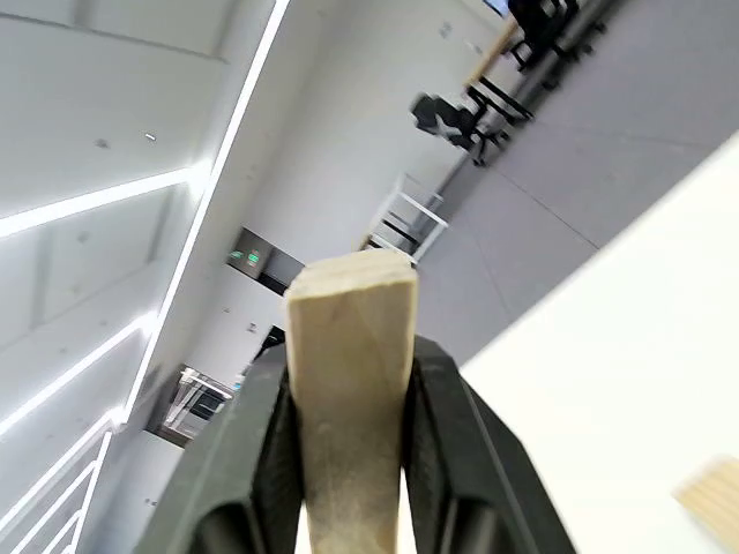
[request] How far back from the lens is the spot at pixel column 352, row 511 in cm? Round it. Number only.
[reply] 8
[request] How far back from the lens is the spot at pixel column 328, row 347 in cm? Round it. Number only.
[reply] 7
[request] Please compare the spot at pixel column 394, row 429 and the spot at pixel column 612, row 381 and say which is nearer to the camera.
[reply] spot at pixel column 394, row 429
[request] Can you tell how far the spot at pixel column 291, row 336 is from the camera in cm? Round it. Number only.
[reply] 7
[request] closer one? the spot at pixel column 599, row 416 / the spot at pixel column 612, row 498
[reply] spot at pixel column 612, row 498
